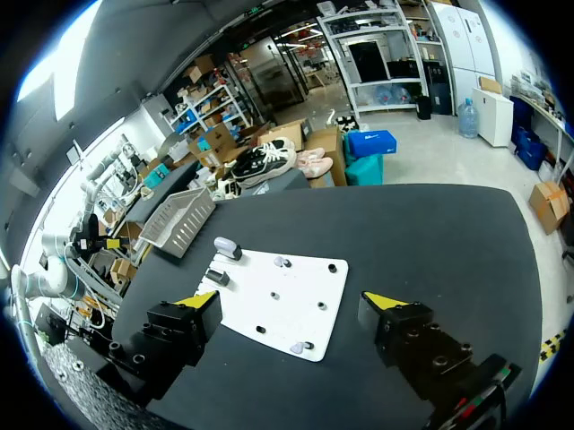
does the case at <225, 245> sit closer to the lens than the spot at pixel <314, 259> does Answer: Nope
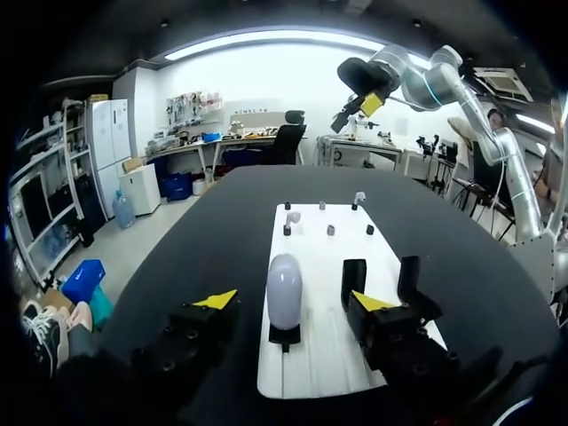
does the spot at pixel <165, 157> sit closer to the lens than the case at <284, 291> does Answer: Nope
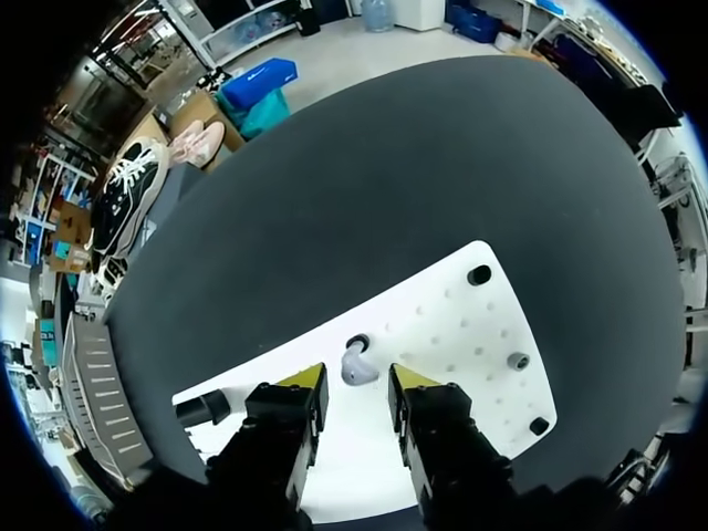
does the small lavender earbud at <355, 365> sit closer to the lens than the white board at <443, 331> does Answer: Yep
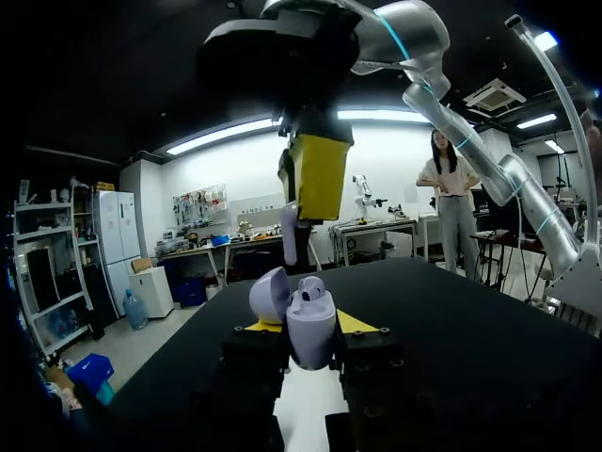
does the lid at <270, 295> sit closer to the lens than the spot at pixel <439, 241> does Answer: Yep
